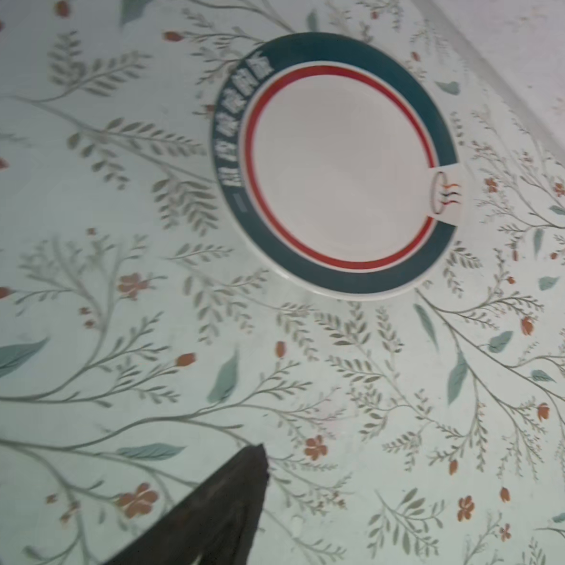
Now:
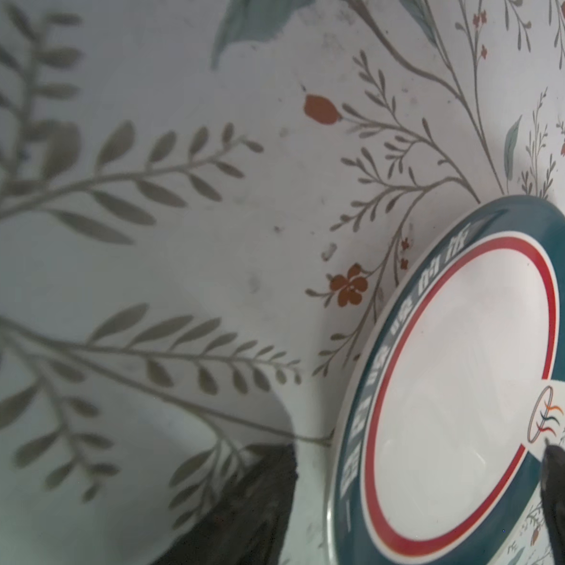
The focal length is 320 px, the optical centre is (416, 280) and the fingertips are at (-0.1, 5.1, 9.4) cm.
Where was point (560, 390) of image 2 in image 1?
[452, 172]
